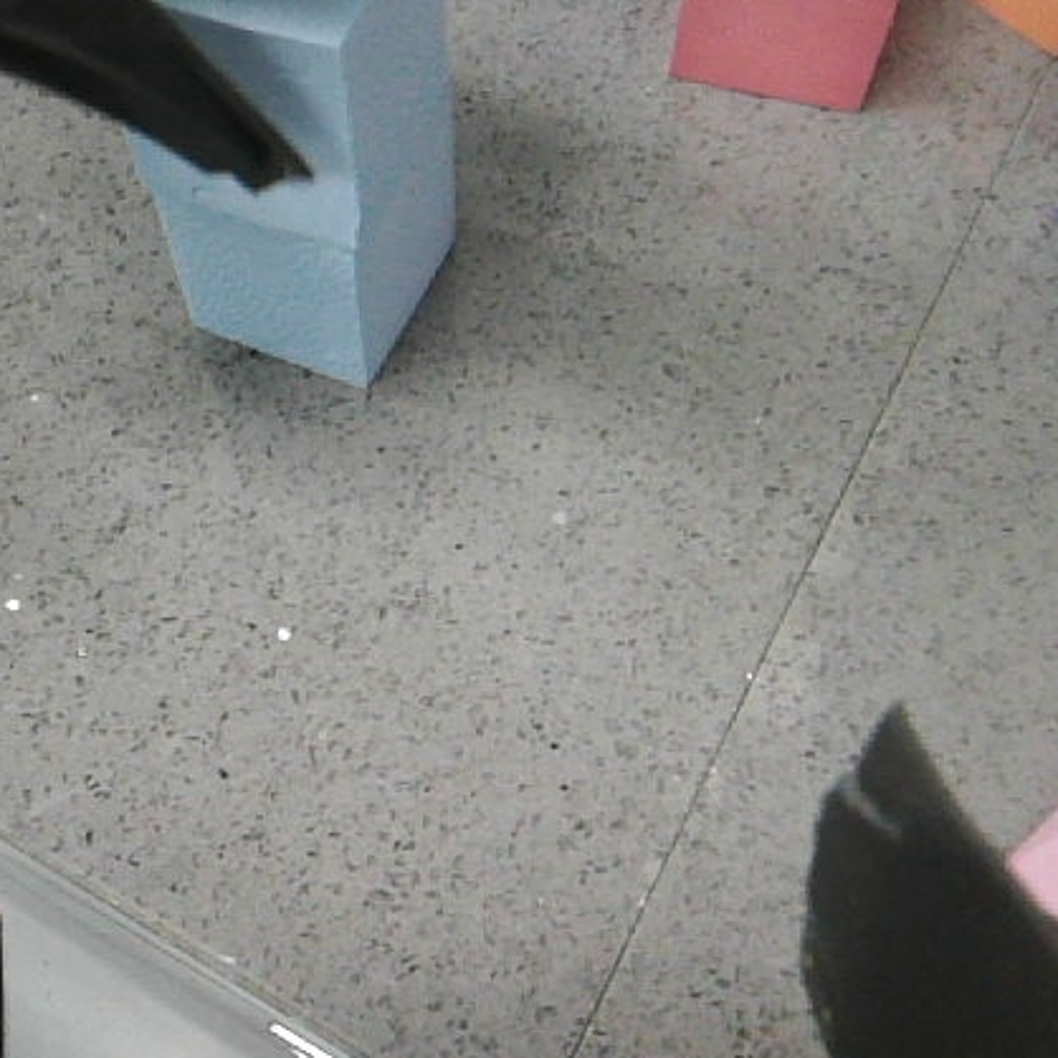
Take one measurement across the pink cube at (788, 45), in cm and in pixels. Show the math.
Physical span ≈ 6.0 cm
Endpoints: (677, 45), (884, 45)
Apparent span = 884 - 677 = 207 px
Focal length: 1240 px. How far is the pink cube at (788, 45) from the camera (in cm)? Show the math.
Distance from the camera = focal length * physical span / apparent span = 1240 * 6.0 / 207 = 35.9 cm
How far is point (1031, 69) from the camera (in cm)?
39.5
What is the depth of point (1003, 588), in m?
0.314
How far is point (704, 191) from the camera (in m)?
0.381
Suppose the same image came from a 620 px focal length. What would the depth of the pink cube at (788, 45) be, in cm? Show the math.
Distance from the camera = focal length * physical span / apparent span = 620 * 6.0 / 207 = 18.0 cm
